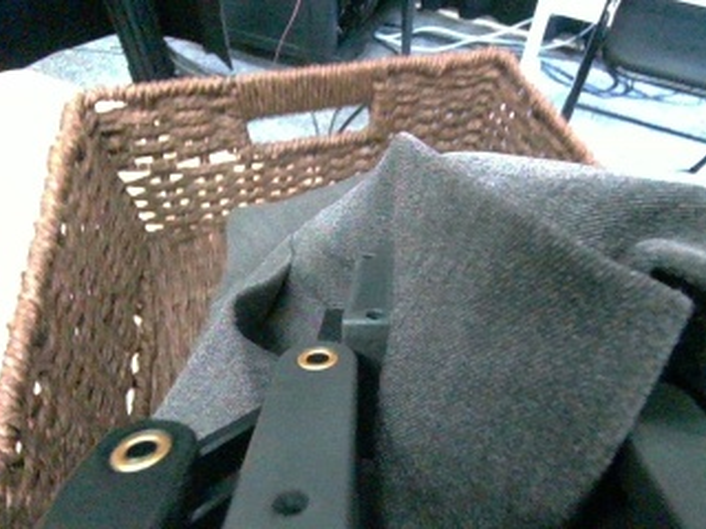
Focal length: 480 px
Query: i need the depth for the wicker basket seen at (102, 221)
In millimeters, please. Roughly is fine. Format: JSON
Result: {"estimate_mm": 265}
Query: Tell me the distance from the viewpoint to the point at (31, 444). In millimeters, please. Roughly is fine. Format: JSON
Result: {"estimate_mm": 164}
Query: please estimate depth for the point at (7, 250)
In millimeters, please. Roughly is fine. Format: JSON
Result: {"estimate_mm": 357}
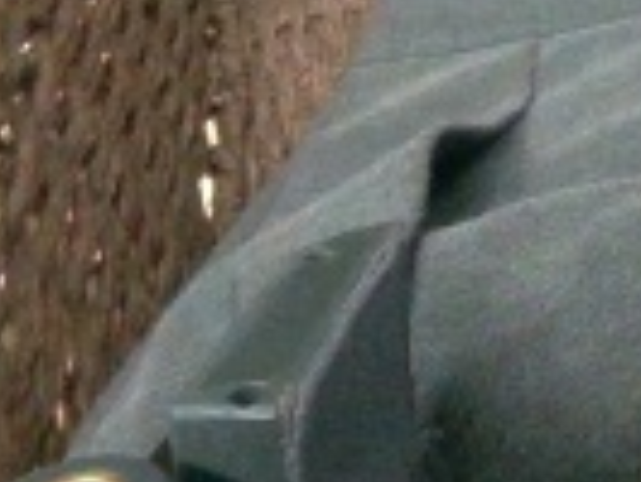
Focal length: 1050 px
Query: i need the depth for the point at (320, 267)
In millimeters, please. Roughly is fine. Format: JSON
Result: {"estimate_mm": 95}
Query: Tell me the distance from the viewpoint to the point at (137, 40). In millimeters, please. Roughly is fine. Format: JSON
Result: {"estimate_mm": 258}
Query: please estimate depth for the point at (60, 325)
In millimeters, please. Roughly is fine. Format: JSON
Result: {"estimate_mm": 184}
